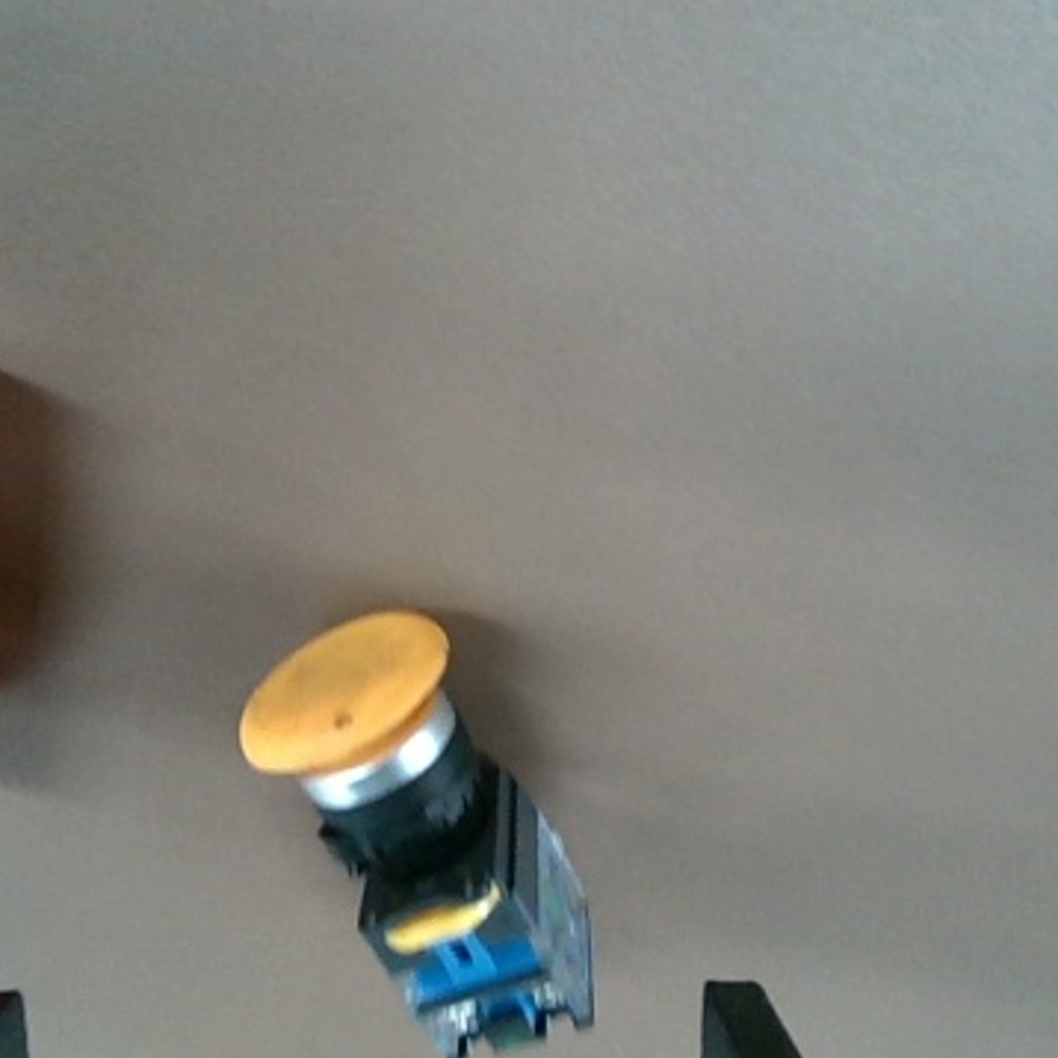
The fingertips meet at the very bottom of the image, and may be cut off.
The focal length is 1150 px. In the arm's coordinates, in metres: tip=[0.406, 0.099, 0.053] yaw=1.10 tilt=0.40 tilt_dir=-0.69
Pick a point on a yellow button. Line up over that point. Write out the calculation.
Yellow button: at (353, 693)
Going straight down, the gripper lands at: (401, 849)
Error right in the image ≈ -0.007 m
Error up in the image ≈ 0.028 m
Image right, in the arm's axes = (cos(yaw), sin(yaw)) = (cos(1.10), sin(1.10)) = (0.454, 0.891)
Image up, in the arm's axes = (-sin(yaw), cos(yaw)) = (-0.891, 0.454)
Move = error right × image right + error up × image up = -0.007 × (0.454, 0.891) + 0.028 × (-0.891, 0.454) = (-0.028, 0.006) m
New position = tip + move = (0.406, 0.099) + (-0.028, 0.006) = (0.378, 0.105) m
Length of the move = √((-0.028)² + 0.006²) = 0.029 m
Lined up to begin with (within 0.02 m)? 0.029 ≥ 0.02, so no
